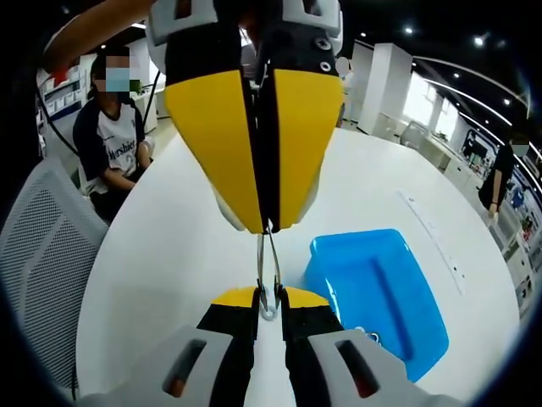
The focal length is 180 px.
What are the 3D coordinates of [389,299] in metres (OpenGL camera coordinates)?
(0.140, -0.110, -0.161)

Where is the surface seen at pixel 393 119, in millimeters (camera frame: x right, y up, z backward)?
(2421, 1781, -2672)

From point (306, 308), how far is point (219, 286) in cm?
11.6

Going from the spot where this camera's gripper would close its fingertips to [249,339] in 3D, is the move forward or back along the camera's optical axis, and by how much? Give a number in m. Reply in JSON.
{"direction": "back", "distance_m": 0.067}

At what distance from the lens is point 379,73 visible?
2.56 m

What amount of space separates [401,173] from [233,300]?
1.882ft

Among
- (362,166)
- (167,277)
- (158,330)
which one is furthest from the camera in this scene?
(362,166)

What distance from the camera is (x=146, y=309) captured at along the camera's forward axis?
0.415ft

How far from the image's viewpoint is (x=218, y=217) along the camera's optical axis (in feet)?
0.78

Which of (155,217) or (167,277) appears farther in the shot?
(155,217)

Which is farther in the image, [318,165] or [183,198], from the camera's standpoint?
[183,198]

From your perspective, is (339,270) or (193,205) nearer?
(339,270)

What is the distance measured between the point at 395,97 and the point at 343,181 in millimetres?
4344

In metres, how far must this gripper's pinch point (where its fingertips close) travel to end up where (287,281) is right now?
0.06

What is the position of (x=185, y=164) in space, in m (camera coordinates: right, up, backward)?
(-0.181, 0.091, -0.335)

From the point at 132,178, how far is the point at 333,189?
0.84m

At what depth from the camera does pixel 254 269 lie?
187 millimetres

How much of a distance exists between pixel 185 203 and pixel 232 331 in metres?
0.23

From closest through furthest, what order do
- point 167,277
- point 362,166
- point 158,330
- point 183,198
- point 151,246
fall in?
point 158,330, point 167,277, point 151,246, point 183,198, point 362,166

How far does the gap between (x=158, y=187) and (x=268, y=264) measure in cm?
23.1

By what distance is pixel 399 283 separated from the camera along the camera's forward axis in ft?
0.52

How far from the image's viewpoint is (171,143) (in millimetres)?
413

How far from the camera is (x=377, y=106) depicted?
293.9 cm

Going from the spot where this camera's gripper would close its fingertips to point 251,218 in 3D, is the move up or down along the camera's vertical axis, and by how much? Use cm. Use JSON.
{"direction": "up", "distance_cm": 5.9}

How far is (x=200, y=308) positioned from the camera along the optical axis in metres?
0.14

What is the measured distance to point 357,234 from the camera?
0.555 ft

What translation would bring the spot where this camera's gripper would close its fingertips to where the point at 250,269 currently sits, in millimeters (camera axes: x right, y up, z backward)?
(-28, -5, -61)
